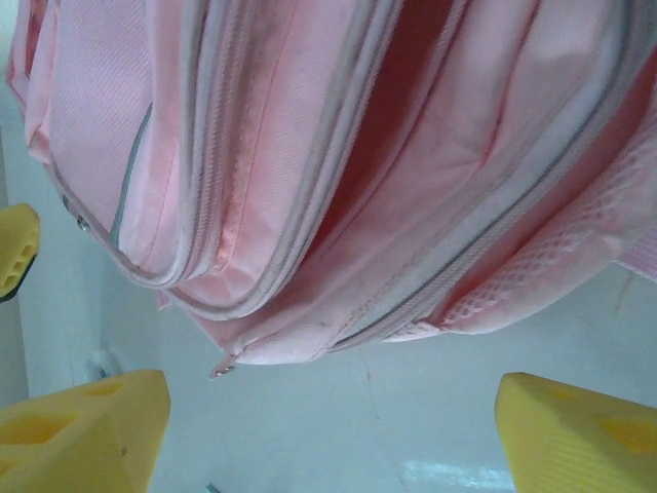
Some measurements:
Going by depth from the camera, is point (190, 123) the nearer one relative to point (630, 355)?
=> yes
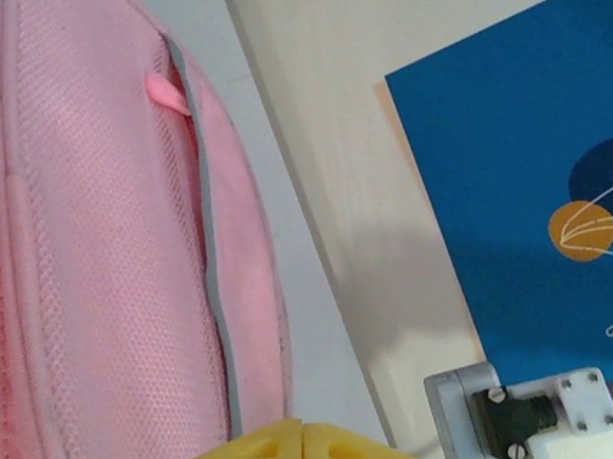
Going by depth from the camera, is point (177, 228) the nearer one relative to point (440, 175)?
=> yes
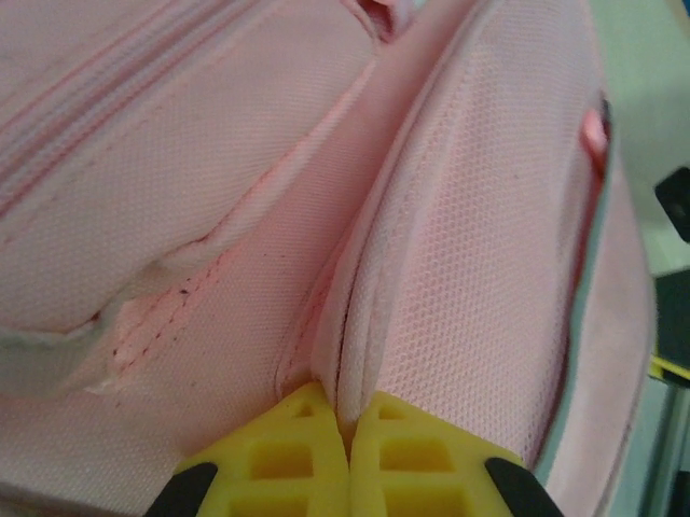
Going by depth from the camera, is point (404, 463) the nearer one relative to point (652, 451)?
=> yes
